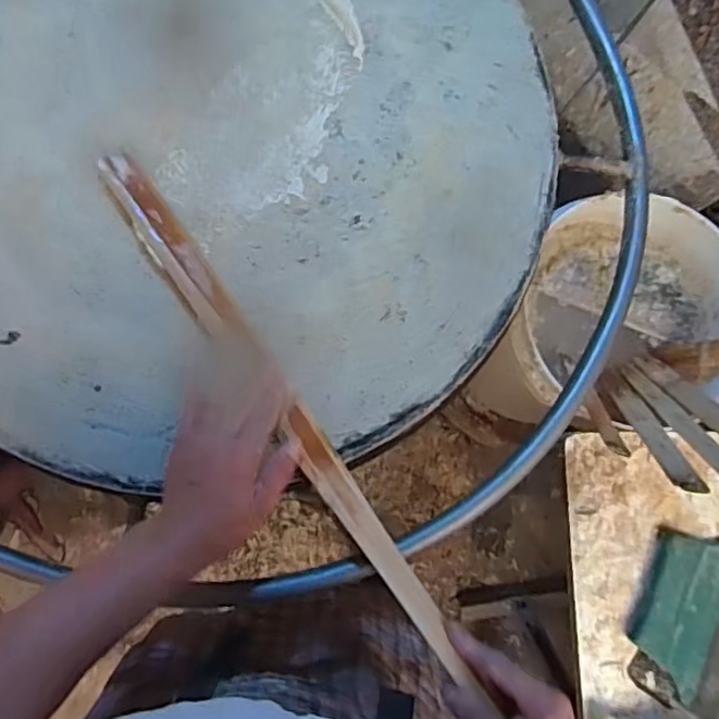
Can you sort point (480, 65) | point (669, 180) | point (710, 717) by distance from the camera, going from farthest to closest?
point (669, 180), point (710, 717), point (480, 65)

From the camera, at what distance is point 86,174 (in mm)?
520

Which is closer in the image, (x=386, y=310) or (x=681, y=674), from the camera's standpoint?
(x=386, y=310)

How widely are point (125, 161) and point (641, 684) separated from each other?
73.6 cm

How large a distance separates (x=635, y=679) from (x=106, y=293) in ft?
2.19

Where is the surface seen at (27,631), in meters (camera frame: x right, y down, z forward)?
(-0.200, 0.160, 0.364)

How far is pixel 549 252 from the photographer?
862 mm

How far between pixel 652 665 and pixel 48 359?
68.2 centimetres

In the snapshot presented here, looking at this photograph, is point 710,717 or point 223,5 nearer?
point 223,5

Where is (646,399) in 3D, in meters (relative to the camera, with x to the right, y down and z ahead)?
(0.330, 0.043, 0.795)

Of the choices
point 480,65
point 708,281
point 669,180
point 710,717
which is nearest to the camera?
point 480,65

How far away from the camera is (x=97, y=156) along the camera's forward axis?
1.716 feet

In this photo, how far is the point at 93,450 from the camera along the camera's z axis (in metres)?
0.51

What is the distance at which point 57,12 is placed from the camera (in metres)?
0.54

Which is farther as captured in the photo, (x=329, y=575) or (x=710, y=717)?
(x=710, y=717)

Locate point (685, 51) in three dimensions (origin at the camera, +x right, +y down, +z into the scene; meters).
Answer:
(0.387, -0.377, 0.797)

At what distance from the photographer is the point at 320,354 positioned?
1.754 feet

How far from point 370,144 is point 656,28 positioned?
479mm

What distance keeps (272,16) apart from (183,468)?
1.358ft

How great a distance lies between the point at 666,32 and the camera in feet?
2.62

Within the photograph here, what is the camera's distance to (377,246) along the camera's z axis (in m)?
0.56

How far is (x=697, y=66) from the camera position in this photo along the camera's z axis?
2.621 feet

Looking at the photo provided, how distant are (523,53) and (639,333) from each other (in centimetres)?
41.9
